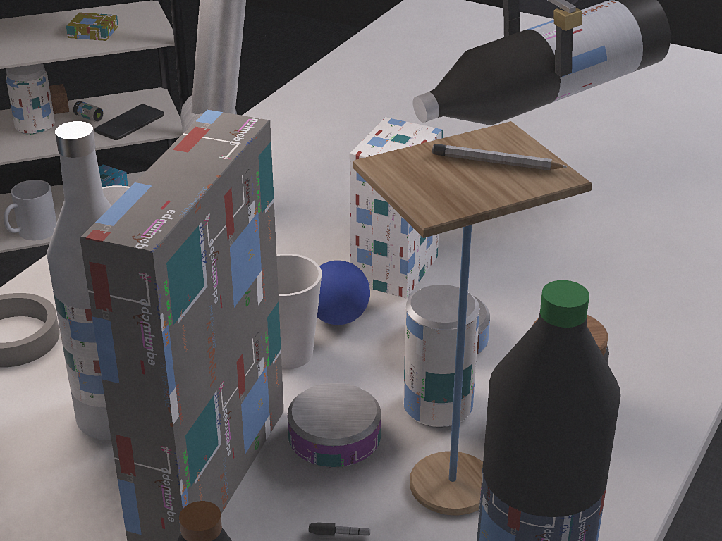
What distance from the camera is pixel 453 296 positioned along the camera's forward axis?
1097mm

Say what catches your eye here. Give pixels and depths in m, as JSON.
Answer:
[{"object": "bottle", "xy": [529, 64], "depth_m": 1.334}]

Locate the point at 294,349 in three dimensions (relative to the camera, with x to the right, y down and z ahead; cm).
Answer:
(-6.5, 7.7, 118.8)

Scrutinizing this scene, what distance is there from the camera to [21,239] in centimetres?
270.2

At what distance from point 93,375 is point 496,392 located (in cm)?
42.1

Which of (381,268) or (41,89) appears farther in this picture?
(41,89)

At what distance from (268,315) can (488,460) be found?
0.29 meters

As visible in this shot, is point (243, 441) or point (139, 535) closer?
point (139, 535)

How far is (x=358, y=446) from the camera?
3.537ft

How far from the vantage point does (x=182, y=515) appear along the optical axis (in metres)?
0.88

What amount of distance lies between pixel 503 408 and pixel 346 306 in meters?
0.44

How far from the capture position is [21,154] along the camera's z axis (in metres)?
2.58

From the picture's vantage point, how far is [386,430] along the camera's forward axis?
3.708 feet

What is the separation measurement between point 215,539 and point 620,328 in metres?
0.55

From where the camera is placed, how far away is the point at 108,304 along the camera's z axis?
860 mm

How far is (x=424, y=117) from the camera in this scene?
1331 mm

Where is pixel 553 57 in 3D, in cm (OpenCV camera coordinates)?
(21.3, -23.5, 134.4)

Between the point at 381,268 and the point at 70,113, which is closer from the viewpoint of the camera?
the point at 381,268
